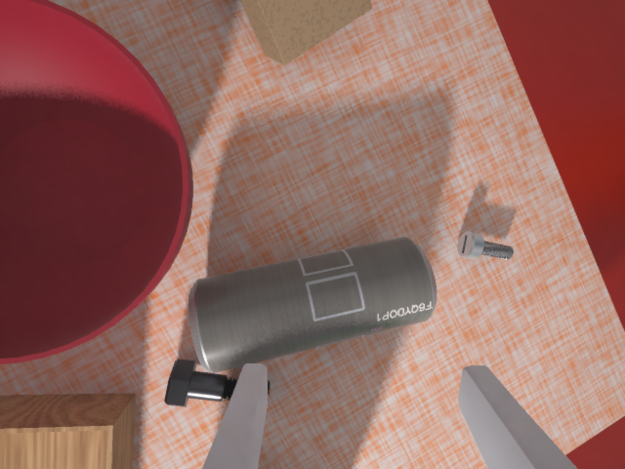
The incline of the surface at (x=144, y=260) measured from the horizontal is 48°.
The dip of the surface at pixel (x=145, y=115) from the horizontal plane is 53°.
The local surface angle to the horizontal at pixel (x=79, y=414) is 90°.
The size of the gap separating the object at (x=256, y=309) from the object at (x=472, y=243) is 0.04 m.
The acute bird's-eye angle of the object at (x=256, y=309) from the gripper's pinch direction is 11°.
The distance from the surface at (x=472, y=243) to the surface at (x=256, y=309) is 0.15 m.
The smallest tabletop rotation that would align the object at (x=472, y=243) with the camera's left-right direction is 11°.
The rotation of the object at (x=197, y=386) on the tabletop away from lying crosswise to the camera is 11°.
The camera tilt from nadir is 9°.
